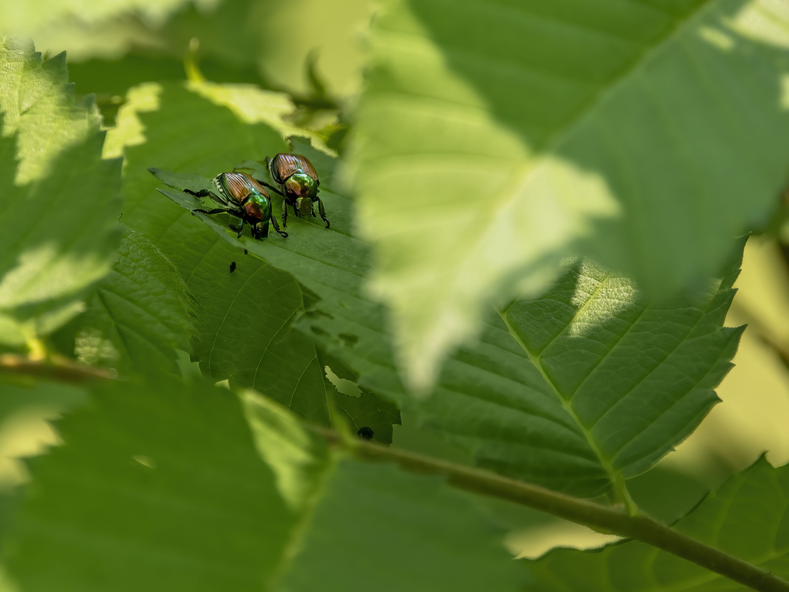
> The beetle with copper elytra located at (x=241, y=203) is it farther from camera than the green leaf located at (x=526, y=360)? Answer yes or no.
Yes
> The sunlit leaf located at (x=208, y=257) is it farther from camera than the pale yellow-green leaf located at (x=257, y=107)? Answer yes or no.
No
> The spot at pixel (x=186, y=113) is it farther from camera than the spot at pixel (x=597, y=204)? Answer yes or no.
Yes
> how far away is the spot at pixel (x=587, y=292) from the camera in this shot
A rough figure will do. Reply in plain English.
Close to 13 centimeters.
